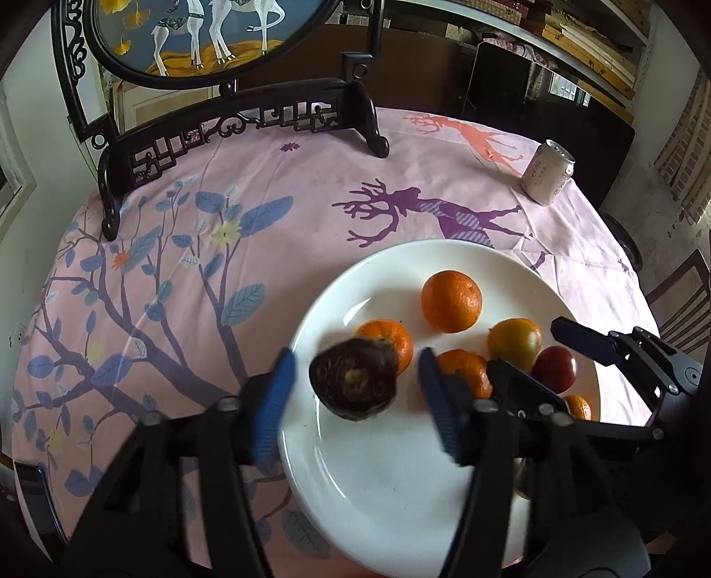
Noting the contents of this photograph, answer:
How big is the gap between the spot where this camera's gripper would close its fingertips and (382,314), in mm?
72

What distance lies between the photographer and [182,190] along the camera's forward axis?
270 mm

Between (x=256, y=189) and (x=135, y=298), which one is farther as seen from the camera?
(x=256, y=189)

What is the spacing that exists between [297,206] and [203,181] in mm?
138

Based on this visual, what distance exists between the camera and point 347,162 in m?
0.321

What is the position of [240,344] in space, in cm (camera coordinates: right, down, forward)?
(-8.5, 4.6, 18.6)

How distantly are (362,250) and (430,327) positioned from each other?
0.088 metres

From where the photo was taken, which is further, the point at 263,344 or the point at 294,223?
the point at 294,223

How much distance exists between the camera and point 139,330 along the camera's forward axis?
181mm

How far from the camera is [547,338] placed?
196 millimetres

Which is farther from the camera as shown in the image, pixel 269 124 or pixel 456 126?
pixel 456 126

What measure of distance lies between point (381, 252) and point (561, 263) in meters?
0.233

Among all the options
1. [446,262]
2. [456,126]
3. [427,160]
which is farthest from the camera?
[456,126]

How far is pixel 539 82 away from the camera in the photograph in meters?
1.492

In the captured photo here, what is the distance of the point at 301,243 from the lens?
0.238 metres

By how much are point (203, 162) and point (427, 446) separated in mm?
400

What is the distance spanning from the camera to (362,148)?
1.138ft

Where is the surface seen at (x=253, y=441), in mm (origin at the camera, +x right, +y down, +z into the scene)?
(-29, 45, 64)

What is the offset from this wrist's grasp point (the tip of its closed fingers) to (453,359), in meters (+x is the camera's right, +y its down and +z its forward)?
(0.060, 0.012, 0.025)

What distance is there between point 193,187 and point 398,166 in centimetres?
26.1

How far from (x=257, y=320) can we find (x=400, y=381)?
115mm

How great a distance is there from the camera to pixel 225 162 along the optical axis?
30.6 centimetres

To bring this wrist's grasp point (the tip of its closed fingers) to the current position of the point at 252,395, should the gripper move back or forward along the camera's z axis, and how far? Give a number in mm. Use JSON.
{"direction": "back", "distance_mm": 48}

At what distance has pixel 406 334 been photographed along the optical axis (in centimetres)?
16.9

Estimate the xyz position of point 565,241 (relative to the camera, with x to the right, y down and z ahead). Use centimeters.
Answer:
(27.8, -5.4, 27.9)

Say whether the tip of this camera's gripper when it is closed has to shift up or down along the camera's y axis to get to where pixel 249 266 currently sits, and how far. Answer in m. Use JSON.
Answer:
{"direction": "up", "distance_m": 0.049}

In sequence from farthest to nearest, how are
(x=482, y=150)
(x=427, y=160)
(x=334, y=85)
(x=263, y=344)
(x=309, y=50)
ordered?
(x=309, y=50) > (x=482, y=150) > (x=427, y=160) > (x=334, y=85) > (x=263, y=344)
